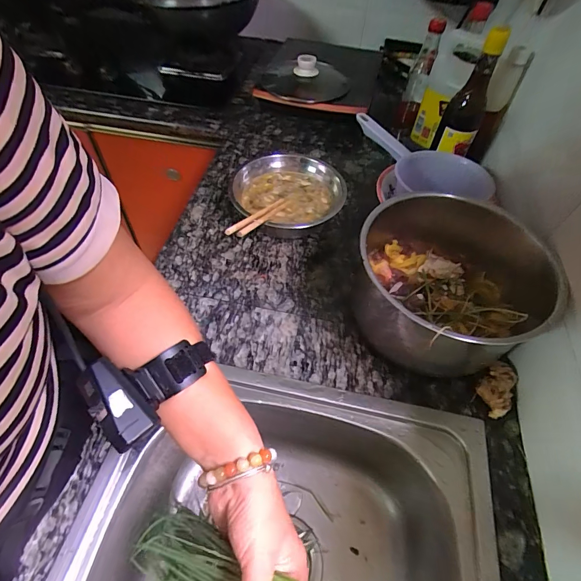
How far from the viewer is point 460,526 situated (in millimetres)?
373

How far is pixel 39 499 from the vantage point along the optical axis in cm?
31.6

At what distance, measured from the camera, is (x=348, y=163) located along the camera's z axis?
2.441 ft

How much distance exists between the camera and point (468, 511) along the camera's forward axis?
380mm

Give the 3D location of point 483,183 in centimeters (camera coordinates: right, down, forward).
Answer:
(30.0, -16.5, 55.0)

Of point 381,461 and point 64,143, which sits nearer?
point 64,143

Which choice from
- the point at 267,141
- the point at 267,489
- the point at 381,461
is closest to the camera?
the point at 267,489

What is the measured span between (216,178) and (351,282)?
1.136 feet

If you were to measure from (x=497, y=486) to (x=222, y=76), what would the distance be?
937mm

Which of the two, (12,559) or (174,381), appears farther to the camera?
(12,559)

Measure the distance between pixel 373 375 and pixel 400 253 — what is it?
0.19 metres

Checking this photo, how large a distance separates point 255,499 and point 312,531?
293 millimetres

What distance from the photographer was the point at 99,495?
37.6 centimetres

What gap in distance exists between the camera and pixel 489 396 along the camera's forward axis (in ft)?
1.43

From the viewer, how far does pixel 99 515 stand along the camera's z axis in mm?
364

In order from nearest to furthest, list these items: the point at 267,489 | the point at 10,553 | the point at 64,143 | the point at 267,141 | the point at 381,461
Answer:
1. the point at 64,143
2. the point at 267,489
3. the point at 10,553
4. the point at 381,461
5. the point at 267,141

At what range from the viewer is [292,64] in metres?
0.78

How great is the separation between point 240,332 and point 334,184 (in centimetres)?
30.2

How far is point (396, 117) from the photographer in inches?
33.52

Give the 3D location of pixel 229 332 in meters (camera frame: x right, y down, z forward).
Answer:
(-0.085, 0.059, 0.495)

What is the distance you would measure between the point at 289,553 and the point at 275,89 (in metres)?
0.83

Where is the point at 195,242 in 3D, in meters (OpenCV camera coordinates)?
(-0.159, -0.079, 0.588)

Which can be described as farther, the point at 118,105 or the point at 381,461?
the point at 118,105
